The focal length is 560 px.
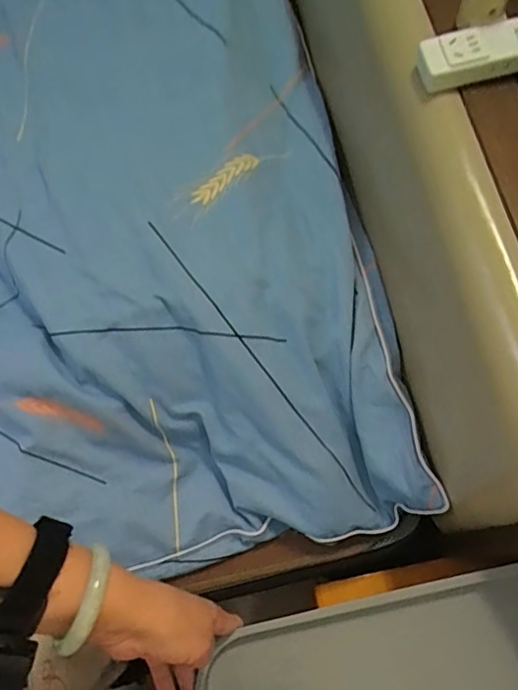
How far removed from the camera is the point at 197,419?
606 millimetres

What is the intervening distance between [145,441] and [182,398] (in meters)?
0.07

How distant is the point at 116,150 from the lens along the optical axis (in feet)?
2.30

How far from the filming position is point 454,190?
46.5 cm

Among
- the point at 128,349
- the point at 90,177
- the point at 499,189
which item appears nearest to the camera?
the point at 499,189

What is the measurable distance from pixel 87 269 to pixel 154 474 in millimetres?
236

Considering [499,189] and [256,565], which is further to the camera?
[256,565]

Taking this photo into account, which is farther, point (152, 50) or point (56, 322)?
point (152, 50)

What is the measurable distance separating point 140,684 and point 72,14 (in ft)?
3.48

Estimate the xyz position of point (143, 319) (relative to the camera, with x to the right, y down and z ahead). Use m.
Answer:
(-0.118, -0.025, 0.585)

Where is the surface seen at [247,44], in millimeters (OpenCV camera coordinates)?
(-14, -367, 718)

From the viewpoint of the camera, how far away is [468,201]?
0.45 m

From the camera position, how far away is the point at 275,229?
2.005 feet

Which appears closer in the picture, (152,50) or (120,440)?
(120,440)

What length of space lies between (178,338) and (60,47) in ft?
1.39

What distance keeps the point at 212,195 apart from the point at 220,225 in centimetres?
4.1

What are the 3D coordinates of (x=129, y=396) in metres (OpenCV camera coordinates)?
(-0.138, 0.056, 0.604)

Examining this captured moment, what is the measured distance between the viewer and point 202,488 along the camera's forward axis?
0.63 metres

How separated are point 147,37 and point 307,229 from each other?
12.87 inches

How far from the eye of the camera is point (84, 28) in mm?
733

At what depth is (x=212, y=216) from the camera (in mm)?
596

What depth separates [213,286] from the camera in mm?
573

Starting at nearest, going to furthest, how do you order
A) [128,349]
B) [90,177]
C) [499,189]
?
[499,189]
[128,349]
[90,177]
